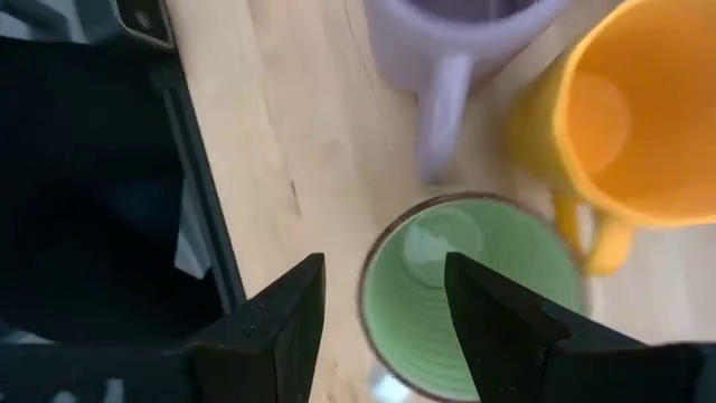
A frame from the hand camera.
Suppose something hits the purple mug at (443, 40) on the side next to the orange mug at (612, 123). Does the purple mug at (443, 40) move right or left in the image?
left

Flicking between left and right images of a stereo camera here, which would appear to jump more: the orange mug at (612, 123) or the purple mug at (443, 40)?
the purple mug

Reading this image like a line of Arabic text, which would you reach first, the orange mug at (612, 123) or the purple mug at (443, 40)?
the orange mug

A horizontal line sweeps up the photo from the bottom edge. Which of the purple mug at (443, 40) or the orange mug at (612, 123) does it touch first?
the orange mug

